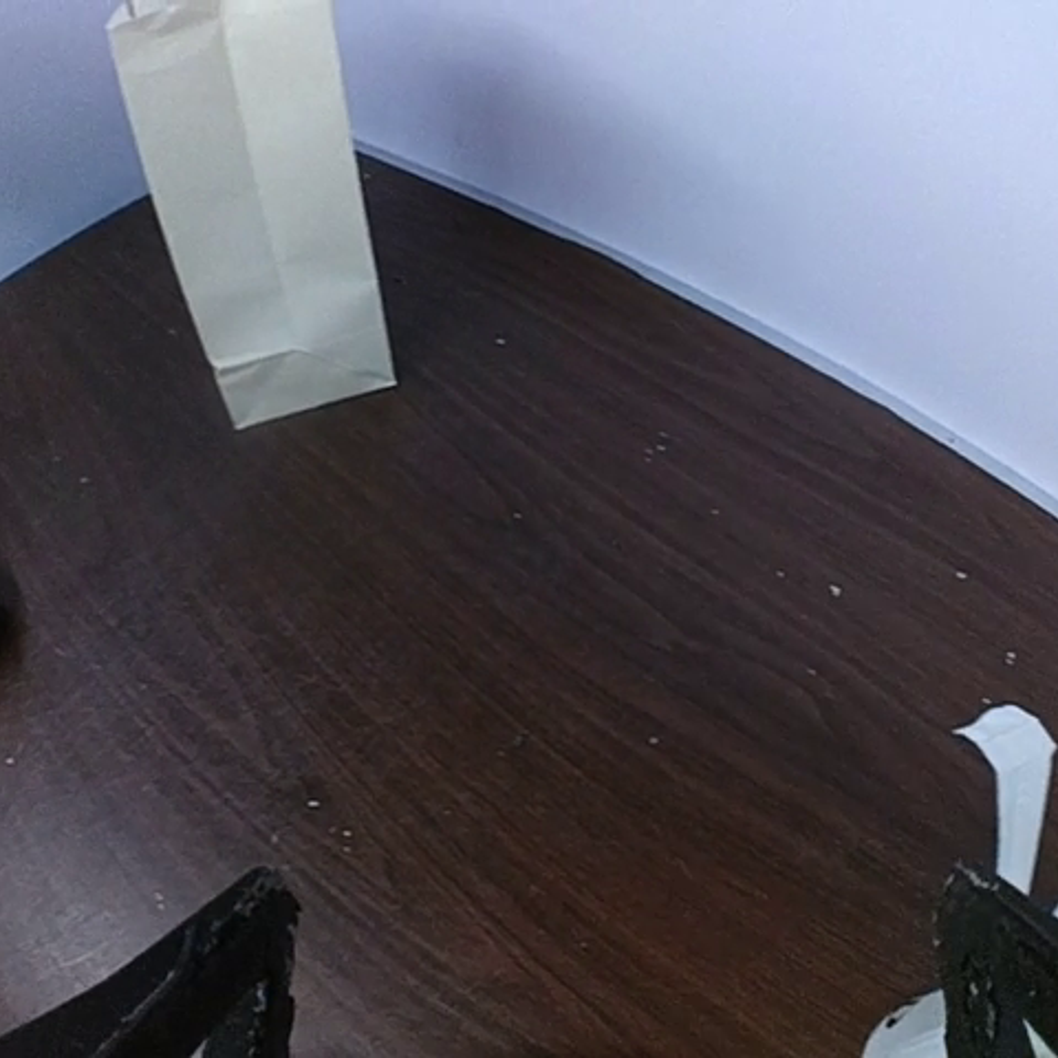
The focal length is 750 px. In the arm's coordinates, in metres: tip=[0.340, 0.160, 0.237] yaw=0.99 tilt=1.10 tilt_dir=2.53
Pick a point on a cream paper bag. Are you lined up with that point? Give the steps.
Cream paper bag: at (234, 100)
Spot straight below the gripper: (578, 1003)
Error right in the picture ~ -0.182 m
Error up in the picture ~ 0.330 m
Picture right, in the arm's axes = (cos(yaw), sin(yaw)) = (cos(0.99), sin(0.99)) = (0.549, 0.836)
Picture up, in the arm's axes = (-sin(yaw), cos(yaw)) = (-0.836, 0.549)
Move = error right * picture right + error up * picture up = -0.182 * (0.549, 0.836) + 0.330 * (-0.836, 0.549) = (-0.376, 0.029) m
Goal = tip + move = (0.340, 0.160) + (-0.376, 0.029) = (-0.036, 0.189) m
Distance to move = sqrt((-0.376)**2 + 0.029**2) = 0.377 m
Lined up (within 0.02 m)? 0.377 >= 0.02, so no
